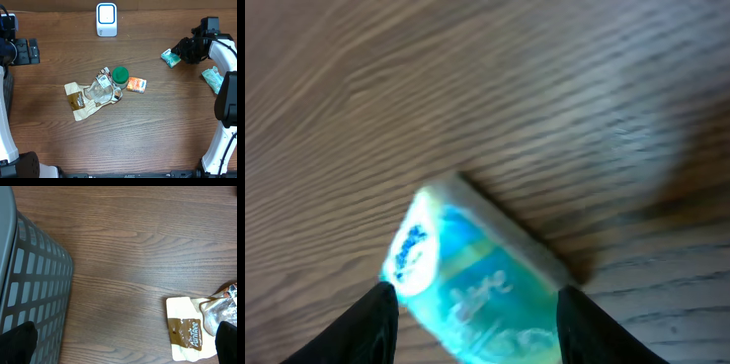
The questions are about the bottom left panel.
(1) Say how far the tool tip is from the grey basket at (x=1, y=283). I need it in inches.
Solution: It's 4.3 inches.
